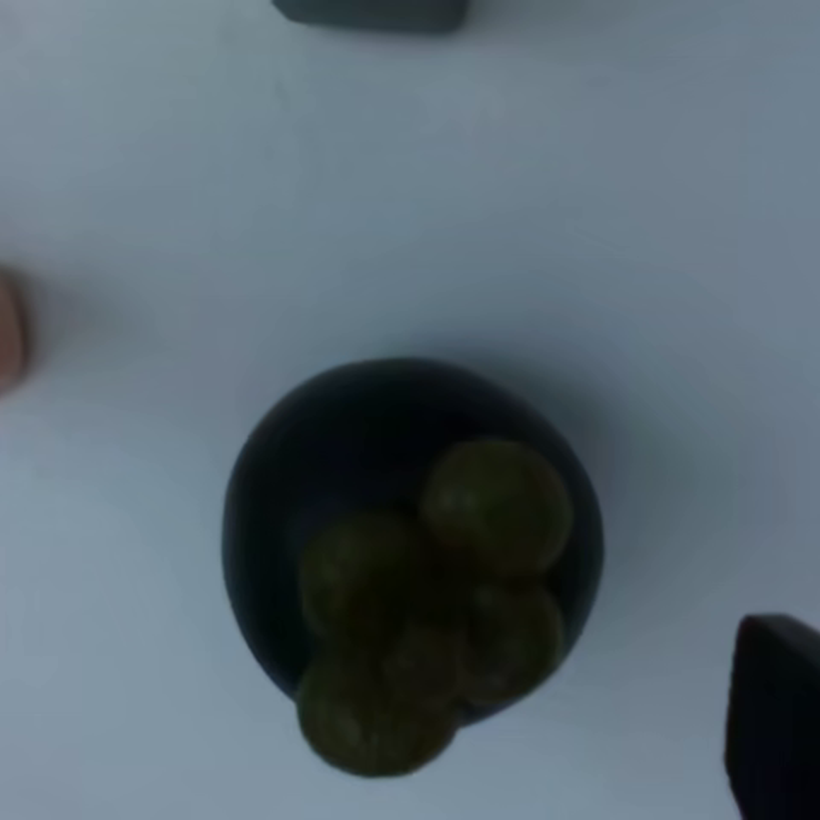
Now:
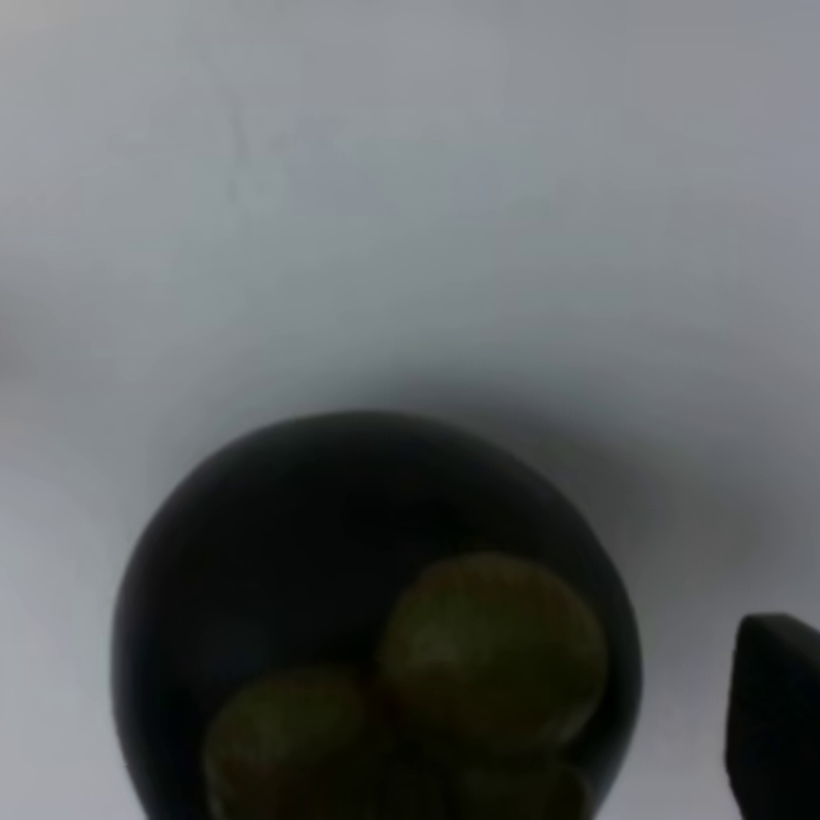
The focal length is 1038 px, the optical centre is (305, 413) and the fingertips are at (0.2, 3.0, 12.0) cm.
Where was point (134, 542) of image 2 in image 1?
[238, 452]
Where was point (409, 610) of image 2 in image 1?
[439, 472]
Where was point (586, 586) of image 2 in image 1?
[562, 471]
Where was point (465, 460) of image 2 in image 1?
[470, 386]
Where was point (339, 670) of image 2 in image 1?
[391, 515]
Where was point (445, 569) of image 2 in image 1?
[463, 447]
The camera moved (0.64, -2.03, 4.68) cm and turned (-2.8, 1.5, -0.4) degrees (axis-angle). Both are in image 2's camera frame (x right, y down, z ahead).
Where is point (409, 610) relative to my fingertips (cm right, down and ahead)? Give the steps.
Match in image 1: (439, 472)
Lens distortion: small
Corrected for the turn = (439, 472) rotated by (2.8, -1.5, 0.4) degrees = (411, 422)
Disparity in y = 422 - 610 = -188 px
Pixels from centre = 422 - 413 = 9 px
Depth = (focal length · move down - pixels from centre · move ahead) / disparity = (1038 · (-2.03) - 9 · 4.68) / (-188) = (-2107.14 - 42.12) / (-188) = -2149.26 / (-188) = 11.4 cm
Right of the camera = (x - centre x) · depth / focal length = (409 - 305) · 11.4 / 1038 = 1.1 cm
Down from the camera = (y - centre y) · depth / focal length = (610 - 413) · 11.4 / 1038 = 2.2 cm
Offset = (right, down, depth) - fingertips = (1.1, 2.2, 11.4) - (0.2, 3.0, 12.0) = (0.9, -0.8, -0.6) cm
Between the fingers? maybe
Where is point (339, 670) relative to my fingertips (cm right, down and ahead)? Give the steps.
Match in image 1: (391, 515)
Lens distortion: small
Corrected for the turn = (391, 515) rotated by (2.8, -1.5, 0.4) degrees = (363, 464)
Disparity in y = 464 - 670 = -206 px
Pixels from centre = 464 - 413 = 51 px
Depth = (focal length · move down - pixels from centre · move ahead) / disparity = (1038 · (-2.03) - 51 · 4.68) / (-206) = (-2107.14 - 238.68) / (-206) = -2345.82 / (-206) = 11.4 cm
Right of the camera = (x - centre x) · depth / focal length = (339 - 305) · 11.4 / 1038 = 0.4 cm
Down from the camera = (y - centre y) · depth / focal length = (670 - 413) · 11.4 / 1038 = 2.8 cm
Offset = (right, down, depth) - fingertips = (0.4, 2.8, 11.4) - (0.2, 3.0, 12.0) = (0.2, -0.2, -0.6) cm
Between the fingers? yes
